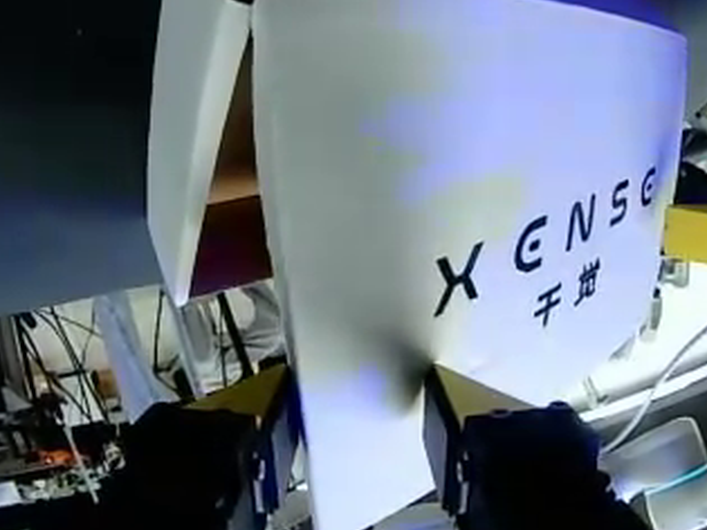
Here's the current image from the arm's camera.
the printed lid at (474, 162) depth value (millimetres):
100
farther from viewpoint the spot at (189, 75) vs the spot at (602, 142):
spot at (602, 142)
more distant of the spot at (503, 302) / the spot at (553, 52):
spot at (503, 302)
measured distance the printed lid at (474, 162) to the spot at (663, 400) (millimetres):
5597
